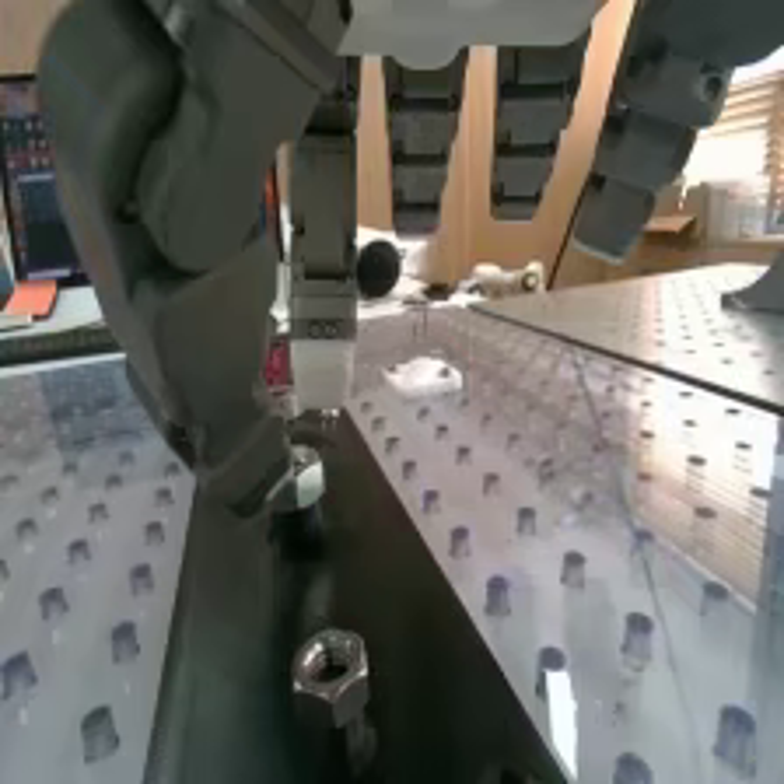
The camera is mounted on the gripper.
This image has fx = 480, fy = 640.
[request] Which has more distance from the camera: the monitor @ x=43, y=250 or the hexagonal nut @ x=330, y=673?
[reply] the monitor
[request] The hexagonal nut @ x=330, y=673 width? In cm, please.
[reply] about 1.2 cm
